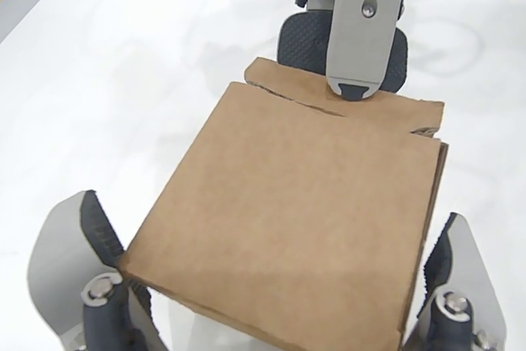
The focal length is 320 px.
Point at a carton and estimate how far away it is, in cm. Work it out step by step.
Location: (291, 222)
Endpoints: (167, 182), (423, 246)
Size in pixels = √((423 - 167)² + (246 - 182)²) = 264 px
Real size ≈ 8.2 cm
Distance = focal length · real size / size in pixels = 320 · 8.2 / 264 = 9.9 cm
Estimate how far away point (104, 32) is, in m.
0.27
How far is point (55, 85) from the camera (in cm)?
24.3
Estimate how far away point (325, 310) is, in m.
0.08
